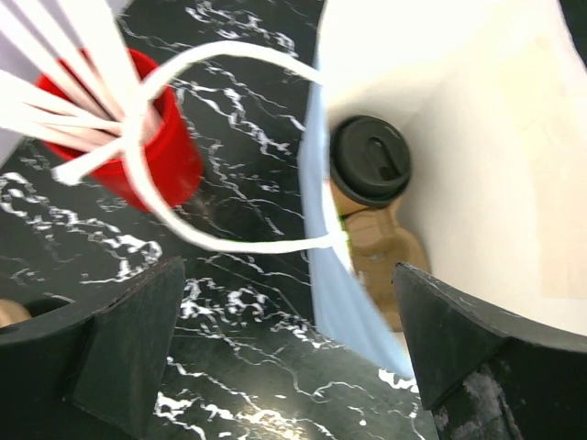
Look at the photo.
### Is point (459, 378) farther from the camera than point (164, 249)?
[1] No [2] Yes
[1] No

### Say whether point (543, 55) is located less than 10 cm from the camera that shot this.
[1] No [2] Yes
[1] No

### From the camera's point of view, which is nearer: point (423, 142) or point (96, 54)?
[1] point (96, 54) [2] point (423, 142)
[1] point (96, 54)

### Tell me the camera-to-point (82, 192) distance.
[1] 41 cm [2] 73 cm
[1] 41 cm

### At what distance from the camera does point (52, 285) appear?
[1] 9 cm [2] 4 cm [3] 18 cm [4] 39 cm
[4] 39 cm

